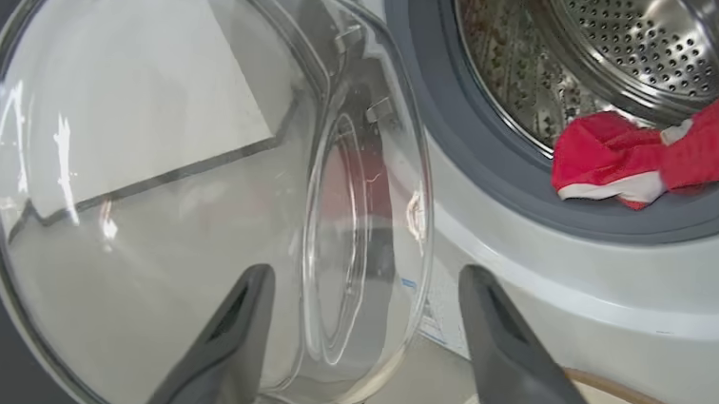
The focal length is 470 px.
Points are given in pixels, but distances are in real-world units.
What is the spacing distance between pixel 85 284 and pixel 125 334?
0.097 feet

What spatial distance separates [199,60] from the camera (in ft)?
0.724

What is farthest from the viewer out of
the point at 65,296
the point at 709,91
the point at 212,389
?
the point at 709,91

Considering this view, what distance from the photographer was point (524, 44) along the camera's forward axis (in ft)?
1.897

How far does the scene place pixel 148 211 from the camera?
21.0cm

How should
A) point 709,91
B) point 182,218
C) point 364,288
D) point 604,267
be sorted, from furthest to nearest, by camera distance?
point 709,91 > point 604,267 > point 364,288 > point 182,218

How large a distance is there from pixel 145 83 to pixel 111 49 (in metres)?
0.019

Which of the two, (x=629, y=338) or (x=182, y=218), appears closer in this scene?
(x=182, y=218)

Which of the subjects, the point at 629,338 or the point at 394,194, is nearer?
the point at 394,194

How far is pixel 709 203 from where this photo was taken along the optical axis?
1.003 feet

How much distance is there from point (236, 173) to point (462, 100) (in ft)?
0.944

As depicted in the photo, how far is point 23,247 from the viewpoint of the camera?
0.583ft

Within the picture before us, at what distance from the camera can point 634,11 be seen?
0.572 metres

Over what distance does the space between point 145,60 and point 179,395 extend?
0.589ft

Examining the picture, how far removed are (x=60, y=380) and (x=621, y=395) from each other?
0.458m

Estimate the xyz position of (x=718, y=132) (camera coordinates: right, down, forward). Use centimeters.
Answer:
(25.4, -4.9, 32.8)

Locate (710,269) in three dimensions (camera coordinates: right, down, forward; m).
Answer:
(0.251, 0.048, 0.331)

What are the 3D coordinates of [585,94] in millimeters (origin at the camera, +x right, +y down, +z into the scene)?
(288, -137, 595)

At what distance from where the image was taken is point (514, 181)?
1.418ft

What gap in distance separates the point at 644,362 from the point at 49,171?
0.463 m

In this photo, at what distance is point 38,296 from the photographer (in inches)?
7.13

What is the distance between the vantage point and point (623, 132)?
0.419m

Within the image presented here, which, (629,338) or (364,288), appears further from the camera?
(629,338)
